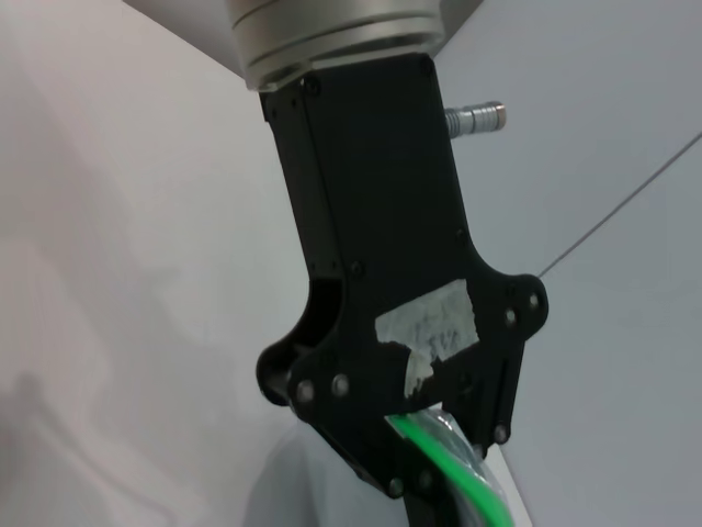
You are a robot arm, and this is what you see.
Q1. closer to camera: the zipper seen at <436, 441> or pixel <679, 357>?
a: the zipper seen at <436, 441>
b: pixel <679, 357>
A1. a

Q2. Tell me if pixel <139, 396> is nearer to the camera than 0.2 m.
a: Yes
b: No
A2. b

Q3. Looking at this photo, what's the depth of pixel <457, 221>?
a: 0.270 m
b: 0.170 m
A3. b

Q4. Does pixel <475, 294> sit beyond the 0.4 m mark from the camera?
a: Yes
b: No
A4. b

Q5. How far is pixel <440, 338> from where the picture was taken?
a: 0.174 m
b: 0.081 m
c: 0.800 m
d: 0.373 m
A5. a

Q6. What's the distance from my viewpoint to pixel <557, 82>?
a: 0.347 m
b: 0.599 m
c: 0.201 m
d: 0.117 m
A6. b

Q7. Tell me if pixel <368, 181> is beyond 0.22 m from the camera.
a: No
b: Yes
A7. a

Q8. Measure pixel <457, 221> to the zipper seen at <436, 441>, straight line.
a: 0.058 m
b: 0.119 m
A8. a

